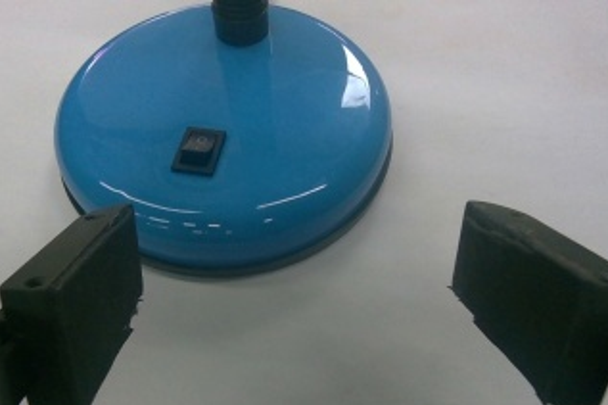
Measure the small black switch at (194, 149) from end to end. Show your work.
Actual size ≈ 1.4 cm
Endpoints: (180, 145), (217, 156)
Apparent size = √((217 - 180)² + (156 - 145)²) = 39 px
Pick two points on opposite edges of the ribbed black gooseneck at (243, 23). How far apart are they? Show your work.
Actual size ≈ 2.3 cm
Endpoints: (215, 23), (267, 23)
Apparent size = 267 - 215 = 52 px
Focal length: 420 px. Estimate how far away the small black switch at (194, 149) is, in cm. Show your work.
Distance from the camera = focal length · actual size / apparent size = 420 · 1.4 / 39 = 15.1 cm
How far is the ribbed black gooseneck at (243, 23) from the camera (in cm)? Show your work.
Distance from the camera = focal length · actual size / apparent size = 420 · 2.3 / 52 = 18.6 cm
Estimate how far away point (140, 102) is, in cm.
16.9
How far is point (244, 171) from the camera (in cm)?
15.0
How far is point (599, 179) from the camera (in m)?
0.176
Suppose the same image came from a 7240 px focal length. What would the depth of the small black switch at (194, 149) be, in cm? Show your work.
Distance from the camera = focal length · actual size / apparent size = 7240 · 1.4 / 39 = 259.9 cm
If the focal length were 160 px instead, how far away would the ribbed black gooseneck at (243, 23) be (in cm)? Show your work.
Distance from the camera = focal length · actual size / apparent size = 160 · 2.3 / 52 = 7.1 cm
